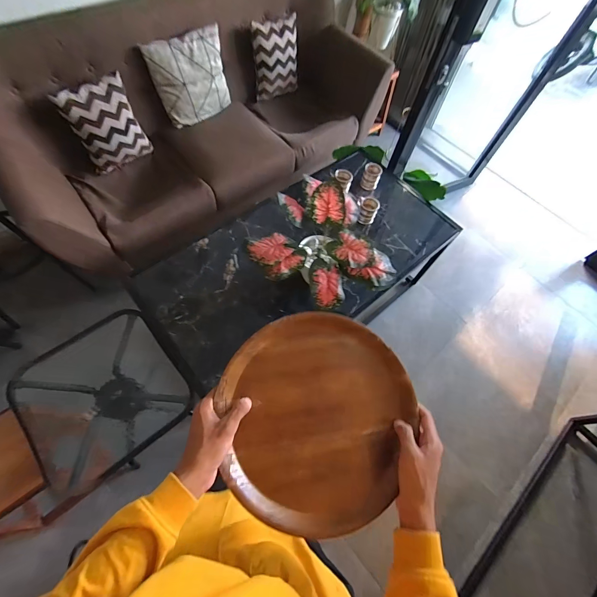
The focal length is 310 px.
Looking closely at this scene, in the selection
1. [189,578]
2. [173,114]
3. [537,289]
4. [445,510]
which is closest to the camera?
[189,578]

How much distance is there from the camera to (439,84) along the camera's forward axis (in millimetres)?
1235

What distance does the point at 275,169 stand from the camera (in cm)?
158.4

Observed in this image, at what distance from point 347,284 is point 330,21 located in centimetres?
149.5

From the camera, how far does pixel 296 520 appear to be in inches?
15.76

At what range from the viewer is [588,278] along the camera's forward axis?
1967 mm

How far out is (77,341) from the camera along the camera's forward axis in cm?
107.9

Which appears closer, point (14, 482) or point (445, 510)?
point (14, 482)

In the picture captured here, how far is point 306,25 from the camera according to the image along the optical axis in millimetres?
1615

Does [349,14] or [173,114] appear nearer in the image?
[173,114]

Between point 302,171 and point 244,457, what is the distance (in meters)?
1.519

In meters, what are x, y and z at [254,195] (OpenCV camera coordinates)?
(-0.225, -0.527, 1.584)

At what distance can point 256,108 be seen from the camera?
175.6 centimetres

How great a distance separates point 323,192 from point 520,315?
1.541 metres

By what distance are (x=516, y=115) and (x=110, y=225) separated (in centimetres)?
221.0

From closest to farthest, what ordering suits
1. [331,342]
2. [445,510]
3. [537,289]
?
[331,342] < [445,510] < [537,289]

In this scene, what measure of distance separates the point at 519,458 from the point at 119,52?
7.916 feet

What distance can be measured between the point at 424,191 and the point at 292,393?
132.7 centimetres

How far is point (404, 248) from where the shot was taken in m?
1.280

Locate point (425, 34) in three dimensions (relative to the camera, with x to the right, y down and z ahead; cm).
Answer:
(88.7, -184.4, 216.7)

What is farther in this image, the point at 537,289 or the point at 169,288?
the point at 537,289

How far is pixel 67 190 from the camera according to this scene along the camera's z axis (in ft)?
4.361

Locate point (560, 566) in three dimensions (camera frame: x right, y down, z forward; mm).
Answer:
(988, 1010, 1170)
